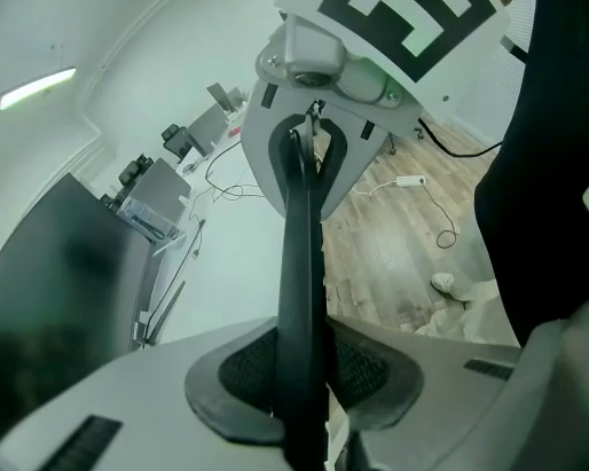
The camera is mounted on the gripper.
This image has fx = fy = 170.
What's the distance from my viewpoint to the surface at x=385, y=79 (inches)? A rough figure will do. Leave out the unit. 3
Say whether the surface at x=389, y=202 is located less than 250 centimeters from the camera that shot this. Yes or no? Yes.
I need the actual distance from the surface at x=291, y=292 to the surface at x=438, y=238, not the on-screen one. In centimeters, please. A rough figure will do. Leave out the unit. 125
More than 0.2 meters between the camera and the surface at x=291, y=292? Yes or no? No.
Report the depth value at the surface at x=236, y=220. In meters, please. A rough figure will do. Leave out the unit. 0.54
